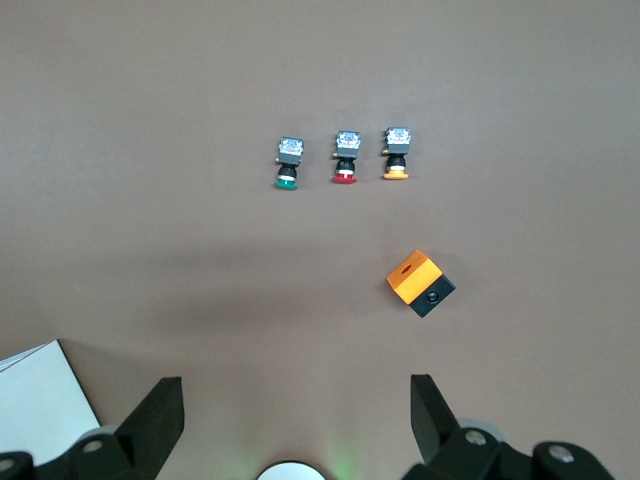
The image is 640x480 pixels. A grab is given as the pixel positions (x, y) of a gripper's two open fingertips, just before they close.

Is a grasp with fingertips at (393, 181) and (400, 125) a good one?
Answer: Yes

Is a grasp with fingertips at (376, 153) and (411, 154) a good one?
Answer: Yes

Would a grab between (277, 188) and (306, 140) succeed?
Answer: Yes

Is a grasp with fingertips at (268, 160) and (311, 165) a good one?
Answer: Yes

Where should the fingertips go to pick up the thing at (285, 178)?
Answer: [[272, 160], [306, 166]]

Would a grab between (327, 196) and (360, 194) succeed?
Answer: No

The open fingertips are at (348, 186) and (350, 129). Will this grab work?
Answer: Yes

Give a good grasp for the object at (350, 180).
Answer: [[329, 157], [362, 159]]

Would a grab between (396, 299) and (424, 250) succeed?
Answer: Yes

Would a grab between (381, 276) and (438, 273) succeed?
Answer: No

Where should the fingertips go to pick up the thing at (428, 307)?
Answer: [[399, 302], [441, 264]]

